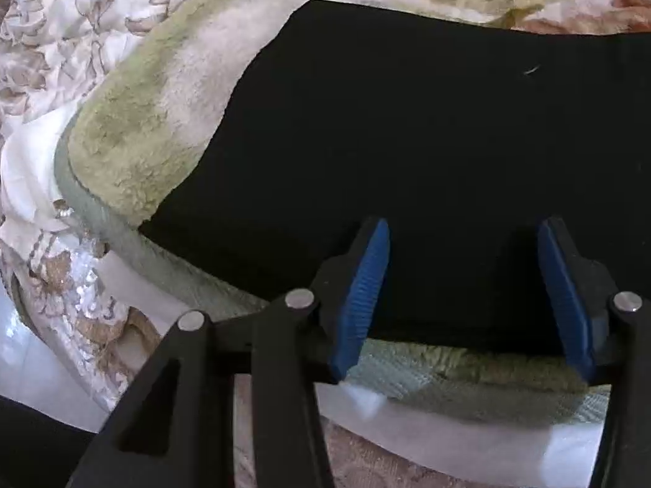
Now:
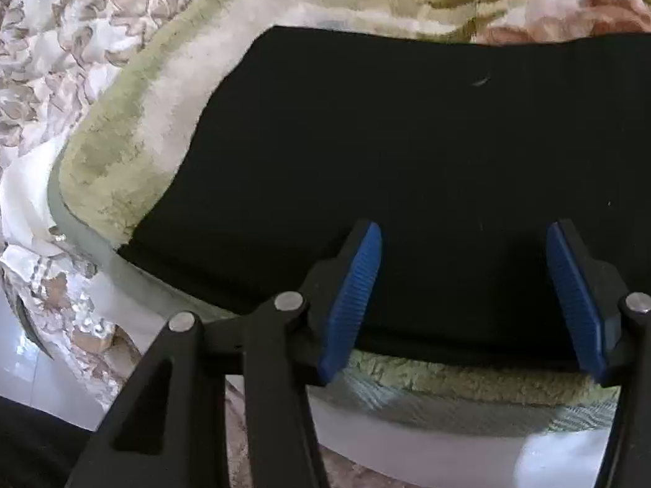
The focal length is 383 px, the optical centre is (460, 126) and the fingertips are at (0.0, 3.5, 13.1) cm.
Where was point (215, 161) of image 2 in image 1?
[243, 141]
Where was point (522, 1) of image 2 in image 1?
out of view
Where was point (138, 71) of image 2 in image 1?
[162, 39]
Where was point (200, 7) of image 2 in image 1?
out of view
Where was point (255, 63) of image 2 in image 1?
[293, 36]
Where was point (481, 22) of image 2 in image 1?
[518, 14]
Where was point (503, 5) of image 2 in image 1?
[539, 0]
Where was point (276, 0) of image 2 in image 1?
out of view
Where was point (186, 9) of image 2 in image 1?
out of view
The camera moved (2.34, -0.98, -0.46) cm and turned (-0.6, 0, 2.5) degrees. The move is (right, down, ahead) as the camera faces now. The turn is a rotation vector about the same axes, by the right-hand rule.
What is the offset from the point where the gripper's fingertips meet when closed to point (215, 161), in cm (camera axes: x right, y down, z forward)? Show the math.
Same point in image 1: (243, 141)
Lens distortion: too large to triangulate
Depth by eye: about 13.5 cm
Right of the camera: about -10.2 cm
Down from the camera: about 1.4 cm
From the fingertips = (right, down, depth) - fingertips = (-10.2, 1.4, 13.5) - (0.0, 3.5, 13.1) = (-10.2, -2.1, 0.4) cm
Would closing now pinch that exact spot? no
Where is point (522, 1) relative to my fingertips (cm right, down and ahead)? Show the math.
Same point in image 1: out of view, so can't triangulate
Depth by eye: about 29.6 cm
Right of the camera: about 5.0 cm
Down from the camera: about -10.1 cm
From the fingertips = (right, down, depth) - fingertips = (5.0, -10.1, 29.6) - (0.0, 3.5, 13.1) = (5.0, -13.6, 16.5) cm
Would closing now pinch that exact spot? no
